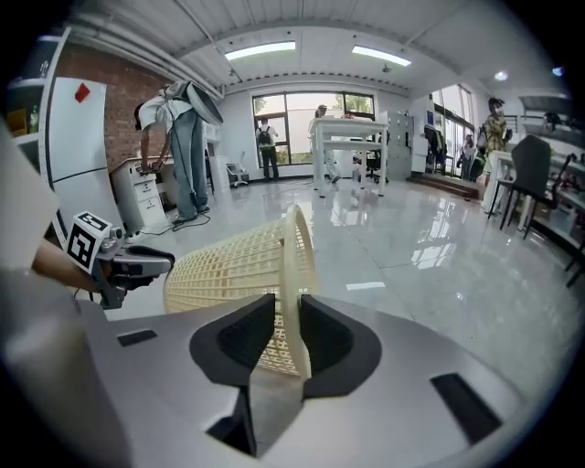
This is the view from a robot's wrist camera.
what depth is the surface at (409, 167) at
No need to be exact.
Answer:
3.0 meters
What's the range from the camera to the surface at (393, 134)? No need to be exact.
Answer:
2.7 meters
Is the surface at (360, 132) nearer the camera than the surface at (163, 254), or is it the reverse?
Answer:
The surface at (163, 254)
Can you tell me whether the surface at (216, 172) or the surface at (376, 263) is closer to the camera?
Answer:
The surface at (376, 263)
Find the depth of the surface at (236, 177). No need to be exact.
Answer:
3.2 meters
